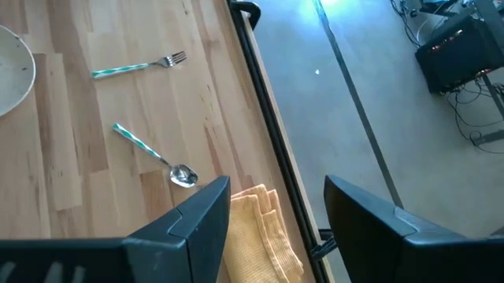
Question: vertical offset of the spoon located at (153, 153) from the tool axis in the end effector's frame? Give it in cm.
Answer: down 12.8 cm

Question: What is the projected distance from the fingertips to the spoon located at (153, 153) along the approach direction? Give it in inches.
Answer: 13.0 in

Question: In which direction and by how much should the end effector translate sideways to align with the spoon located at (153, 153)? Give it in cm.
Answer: left 19.8 cm

